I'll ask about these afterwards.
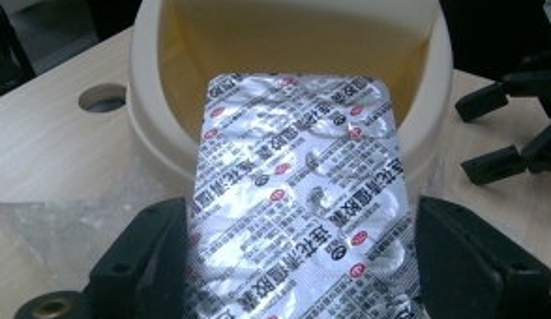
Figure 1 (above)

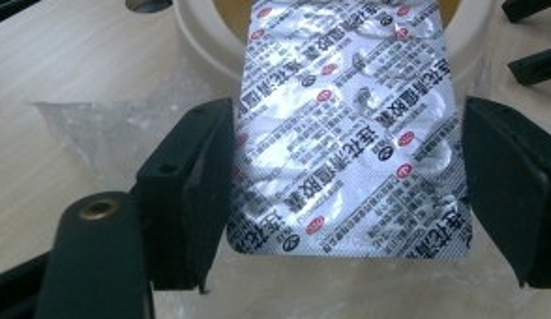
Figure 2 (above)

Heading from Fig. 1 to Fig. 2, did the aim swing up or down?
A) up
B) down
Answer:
B) down
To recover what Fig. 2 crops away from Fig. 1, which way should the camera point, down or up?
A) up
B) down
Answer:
A) up
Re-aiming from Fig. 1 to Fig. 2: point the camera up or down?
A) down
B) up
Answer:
A) down
